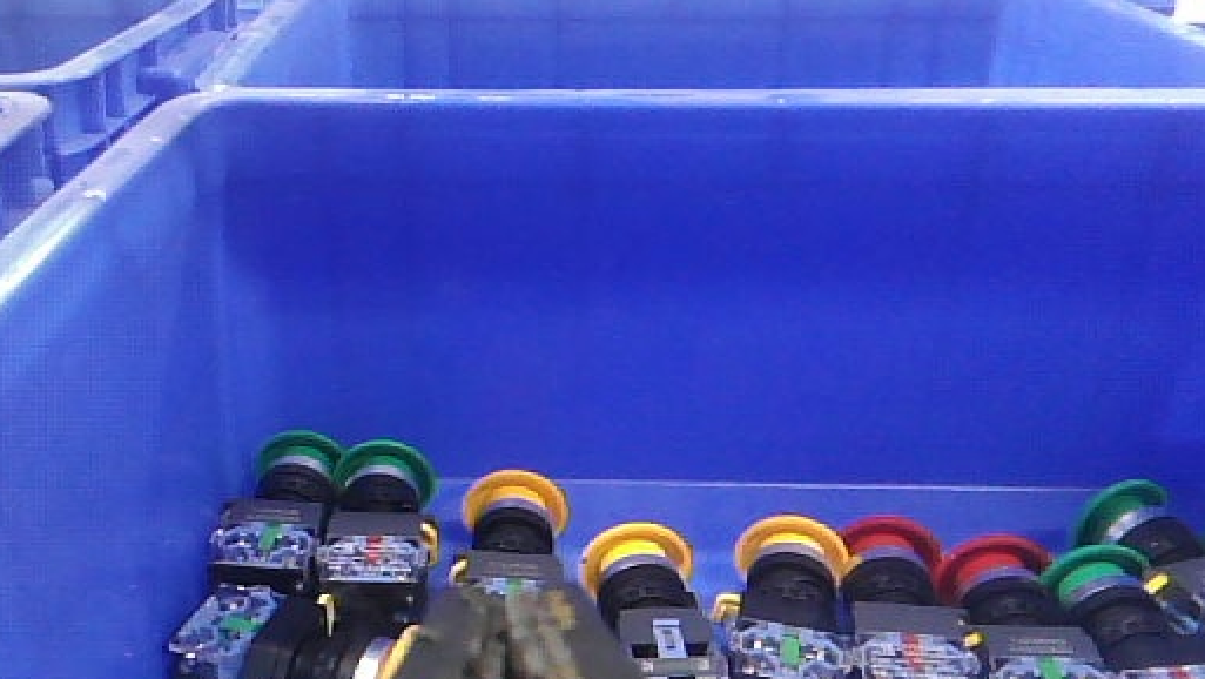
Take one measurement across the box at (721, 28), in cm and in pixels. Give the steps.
Physical size: about 42.8 cm
Opposite edges: (247, 28), (1175, 28)
Apparent size = 1175 - 247 = 928 px
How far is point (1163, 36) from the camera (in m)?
0.533
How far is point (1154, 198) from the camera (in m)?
0.416
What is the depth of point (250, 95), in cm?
40.6
